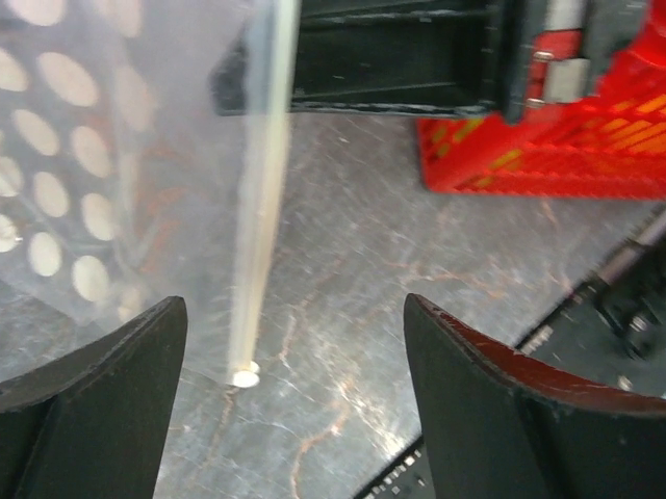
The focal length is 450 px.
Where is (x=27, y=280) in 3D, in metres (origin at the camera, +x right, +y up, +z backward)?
(-0.210, -0.021, -0.292)

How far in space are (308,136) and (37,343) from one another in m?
0.26

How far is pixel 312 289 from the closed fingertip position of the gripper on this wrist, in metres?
0.20

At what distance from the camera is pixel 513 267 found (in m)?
0.41

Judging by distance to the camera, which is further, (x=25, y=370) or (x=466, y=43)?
(x=25, y=370)

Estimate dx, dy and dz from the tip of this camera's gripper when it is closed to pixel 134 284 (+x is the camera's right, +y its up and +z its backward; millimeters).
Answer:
(-123, -5, -150)

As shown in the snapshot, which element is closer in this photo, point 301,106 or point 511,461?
point 511,461

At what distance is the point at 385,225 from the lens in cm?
38.0

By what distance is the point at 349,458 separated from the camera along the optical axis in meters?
0.33

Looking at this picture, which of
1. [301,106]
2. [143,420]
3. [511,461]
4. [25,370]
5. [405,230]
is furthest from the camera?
[405,230]

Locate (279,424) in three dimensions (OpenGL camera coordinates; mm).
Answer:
(-39, -125, -317)

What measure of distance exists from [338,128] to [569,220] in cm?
23.4

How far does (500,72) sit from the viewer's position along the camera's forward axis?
111 millimetres

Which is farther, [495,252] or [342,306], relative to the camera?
[495,252]

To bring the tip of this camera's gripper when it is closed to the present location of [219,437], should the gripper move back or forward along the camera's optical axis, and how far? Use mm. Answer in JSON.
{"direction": "forward", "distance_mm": 155}

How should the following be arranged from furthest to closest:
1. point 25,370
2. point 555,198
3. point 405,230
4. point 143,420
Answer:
1. point 555,198
2. point 405,230
3. point 25,370
4. point 143,420

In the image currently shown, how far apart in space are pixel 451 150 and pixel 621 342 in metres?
0.24

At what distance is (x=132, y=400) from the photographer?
3.87 inches

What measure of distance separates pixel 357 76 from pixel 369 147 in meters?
0.27

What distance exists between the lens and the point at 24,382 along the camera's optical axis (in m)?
0.08

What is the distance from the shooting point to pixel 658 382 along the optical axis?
412 mm

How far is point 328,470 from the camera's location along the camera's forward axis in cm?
31.8

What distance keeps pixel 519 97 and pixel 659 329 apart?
412 millimetres

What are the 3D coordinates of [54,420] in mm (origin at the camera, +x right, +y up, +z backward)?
(-43, -27, -66)

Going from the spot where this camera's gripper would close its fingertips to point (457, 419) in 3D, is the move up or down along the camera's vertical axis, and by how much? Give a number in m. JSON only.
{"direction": "down", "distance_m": 0.019}

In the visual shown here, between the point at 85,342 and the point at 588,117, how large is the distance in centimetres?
34.1

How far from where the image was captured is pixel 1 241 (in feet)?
0.96
